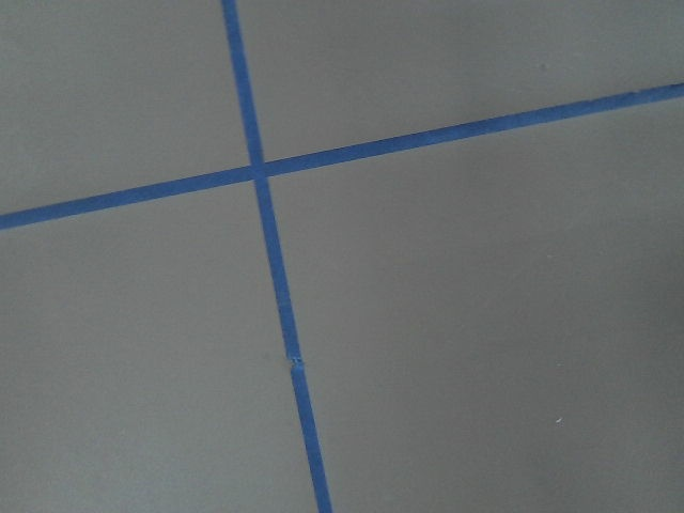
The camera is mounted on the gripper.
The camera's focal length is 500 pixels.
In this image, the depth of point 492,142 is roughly 0.360 m.
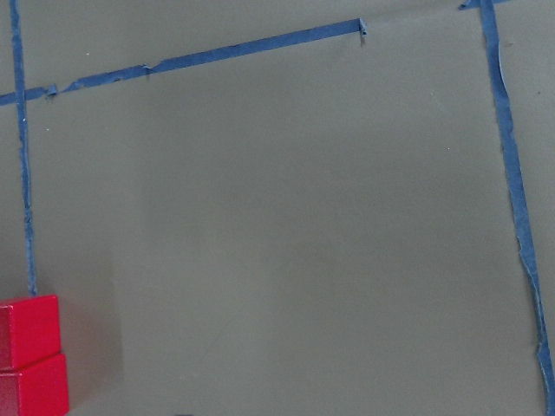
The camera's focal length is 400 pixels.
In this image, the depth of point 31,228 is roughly 0.356 m.
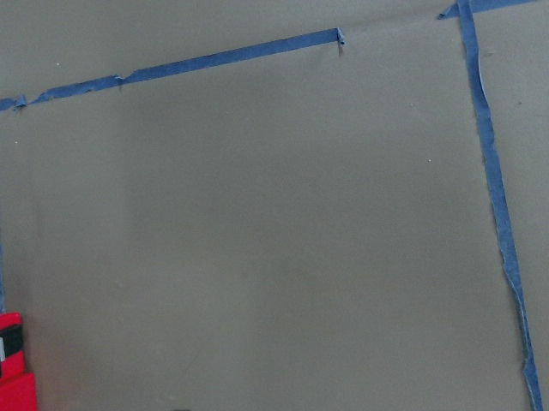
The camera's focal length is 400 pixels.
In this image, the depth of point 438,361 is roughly 0.276 m.
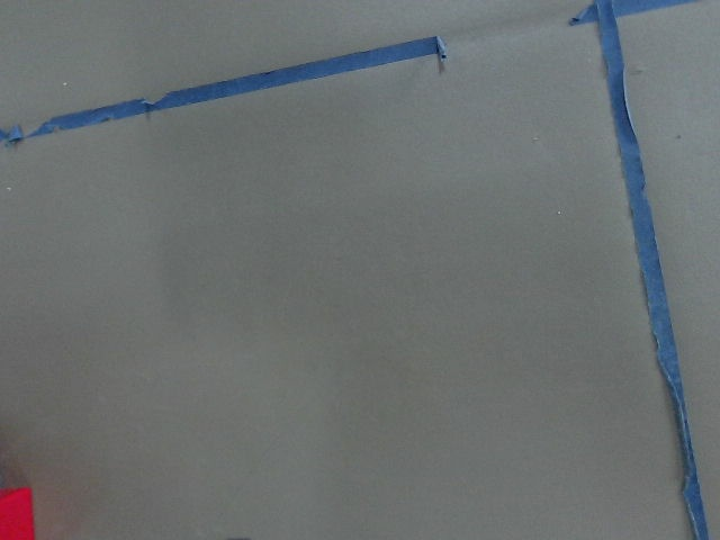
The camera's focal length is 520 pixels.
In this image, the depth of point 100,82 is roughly 0.330 m.
